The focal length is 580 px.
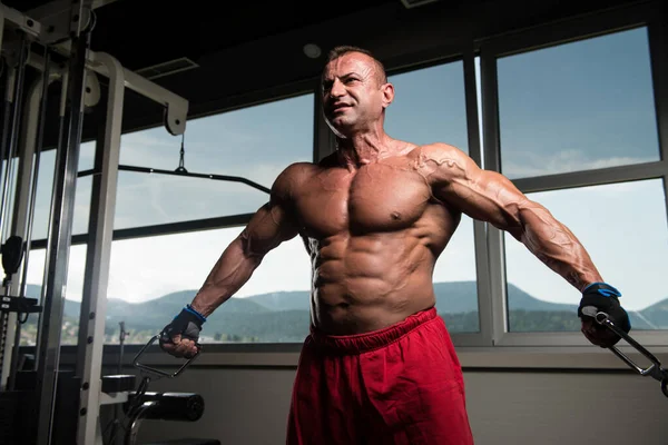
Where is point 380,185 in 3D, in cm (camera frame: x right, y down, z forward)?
(13, -10, 161)

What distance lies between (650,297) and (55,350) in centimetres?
227

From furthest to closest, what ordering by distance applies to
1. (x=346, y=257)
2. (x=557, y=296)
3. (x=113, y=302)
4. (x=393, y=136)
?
(x=113, y=302) → (x=393, y=136) → (x=557, y=296) → (x=346, y=257)

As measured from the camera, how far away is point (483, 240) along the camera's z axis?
8.38 feet

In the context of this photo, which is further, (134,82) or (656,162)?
(134,82)

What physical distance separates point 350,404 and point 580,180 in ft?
4.90

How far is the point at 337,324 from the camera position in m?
1.54

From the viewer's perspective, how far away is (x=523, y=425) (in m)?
2.24

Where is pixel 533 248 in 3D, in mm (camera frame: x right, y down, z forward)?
(493, 65, 1443)

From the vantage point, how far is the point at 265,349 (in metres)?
3.08

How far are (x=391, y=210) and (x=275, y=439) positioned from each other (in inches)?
63.9

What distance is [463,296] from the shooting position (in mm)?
2639

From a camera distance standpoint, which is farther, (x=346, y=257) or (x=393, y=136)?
(x=393, y=136)

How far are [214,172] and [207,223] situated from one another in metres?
0.41

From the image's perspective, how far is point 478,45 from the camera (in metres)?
2.80

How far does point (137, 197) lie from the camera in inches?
147

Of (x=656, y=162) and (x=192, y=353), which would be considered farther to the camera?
(x=656, y=162)

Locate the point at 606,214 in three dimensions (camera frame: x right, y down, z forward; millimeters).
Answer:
(1126, -35, 2420)

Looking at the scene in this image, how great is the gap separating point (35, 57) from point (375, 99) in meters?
1.90

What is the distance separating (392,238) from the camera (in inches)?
61.6

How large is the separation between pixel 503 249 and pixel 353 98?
1224 millimetres

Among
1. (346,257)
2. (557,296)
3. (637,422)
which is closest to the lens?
(346,257)

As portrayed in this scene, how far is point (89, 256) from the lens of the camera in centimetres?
237
